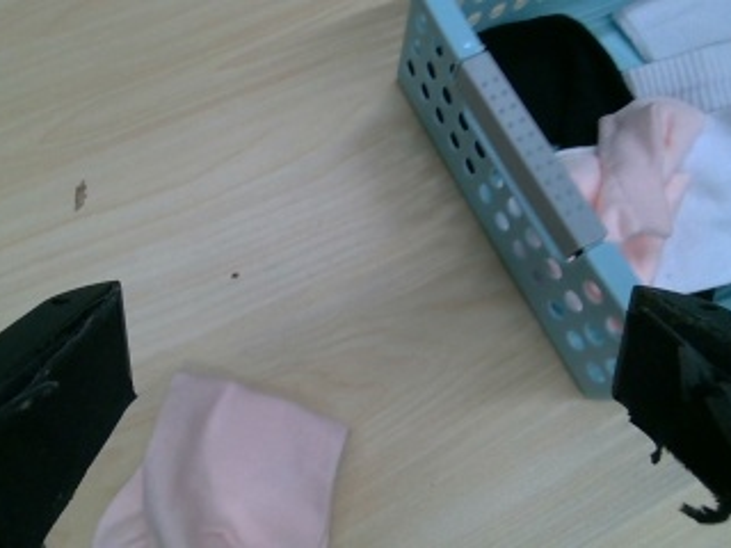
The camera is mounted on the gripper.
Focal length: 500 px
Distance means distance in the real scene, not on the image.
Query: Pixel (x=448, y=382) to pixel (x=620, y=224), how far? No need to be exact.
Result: It's about 99 millimeters.
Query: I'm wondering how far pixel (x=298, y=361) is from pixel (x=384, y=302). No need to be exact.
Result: Looks like 49 millimeters.
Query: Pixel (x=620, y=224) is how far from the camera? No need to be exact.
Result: It's 215 millimeters away.
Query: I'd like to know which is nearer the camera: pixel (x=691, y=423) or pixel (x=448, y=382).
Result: I'd say pixel (x=691, y=423).
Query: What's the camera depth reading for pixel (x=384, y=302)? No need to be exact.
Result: That's 237 millimeters.
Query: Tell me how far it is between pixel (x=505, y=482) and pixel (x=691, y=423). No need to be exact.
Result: Straight line: 160 millimeters.
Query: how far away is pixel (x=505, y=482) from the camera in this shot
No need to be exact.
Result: Maybe 220 millimeters.
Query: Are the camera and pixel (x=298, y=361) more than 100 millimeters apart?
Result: yes
